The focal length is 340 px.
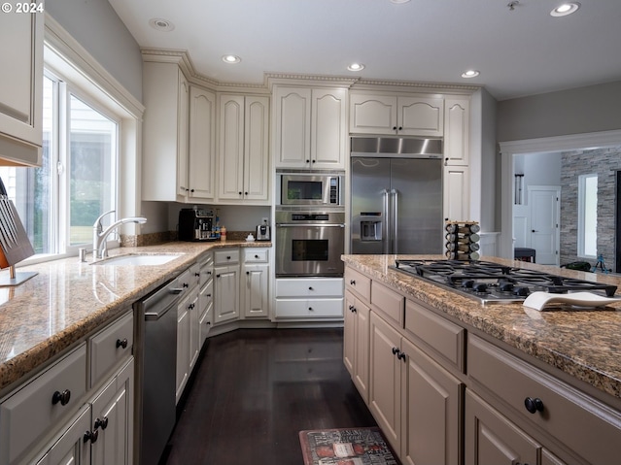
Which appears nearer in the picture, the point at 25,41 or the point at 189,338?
the point at 25,41

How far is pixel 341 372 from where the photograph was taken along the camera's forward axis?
2573 millimetres

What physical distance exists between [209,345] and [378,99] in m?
3.04

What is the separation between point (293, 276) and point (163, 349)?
2084mm

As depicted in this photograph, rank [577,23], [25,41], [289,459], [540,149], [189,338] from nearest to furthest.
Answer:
[25,41], [289,459], [189,338], [577,23], [540,149]

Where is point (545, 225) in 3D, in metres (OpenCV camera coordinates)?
(5.50, -0.16, 7.96)

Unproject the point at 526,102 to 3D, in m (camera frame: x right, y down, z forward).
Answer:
(2.51, -1.52, 3.97)

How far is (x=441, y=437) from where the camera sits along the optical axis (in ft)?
3.62

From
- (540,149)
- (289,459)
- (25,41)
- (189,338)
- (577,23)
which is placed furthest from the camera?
(540,149)

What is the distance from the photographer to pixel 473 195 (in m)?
3.81

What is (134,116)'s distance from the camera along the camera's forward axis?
2863mm

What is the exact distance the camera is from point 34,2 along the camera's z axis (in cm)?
108

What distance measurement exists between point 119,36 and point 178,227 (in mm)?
1909

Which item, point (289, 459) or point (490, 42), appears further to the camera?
point (490, 42)

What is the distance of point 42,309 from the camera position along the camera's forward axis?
0.94 meters

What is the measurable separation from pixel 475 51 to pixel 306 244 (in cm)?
236

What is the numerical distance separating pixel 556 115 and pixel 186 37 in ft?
12.9

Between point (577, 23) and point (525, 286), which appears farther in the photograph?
point (577, 23)

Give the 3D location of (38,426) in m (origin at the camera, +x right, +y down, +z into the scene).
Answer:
(-0.54, 0.39, 0.68)

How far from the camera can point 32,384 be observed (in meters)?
0.67

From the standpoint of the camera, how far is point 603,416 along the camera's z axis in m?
0.58

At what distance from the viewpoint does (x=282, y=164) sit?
354cm

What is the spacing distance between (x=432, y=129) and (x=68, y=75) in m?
3.29
